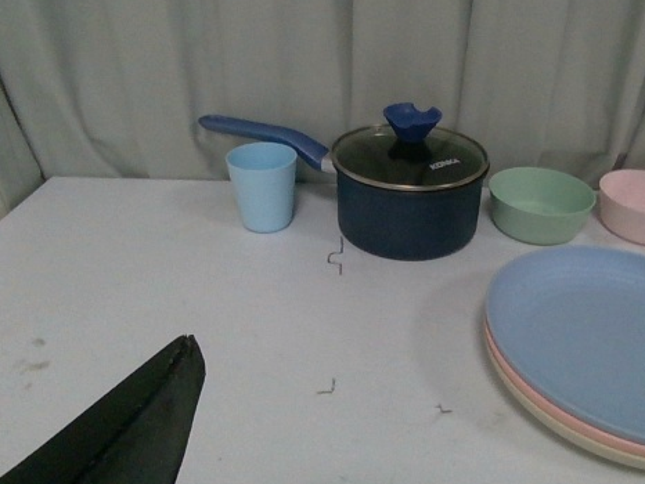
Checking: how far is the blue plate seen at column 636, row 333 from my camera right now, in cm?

roughly 45.8 centimeters

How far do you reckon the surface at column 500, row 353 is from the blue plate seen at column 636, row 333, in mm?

roughly 145 millimeters

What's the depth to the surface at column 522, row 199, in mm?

roughly 668 millimeters

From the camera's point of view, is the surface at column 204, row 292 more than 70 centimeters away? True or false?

false

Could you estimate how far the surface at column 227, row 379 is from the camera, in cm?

roughly 44.5 centimeters

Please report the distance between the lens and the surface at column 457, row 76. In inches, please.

roughly 24.2 inches

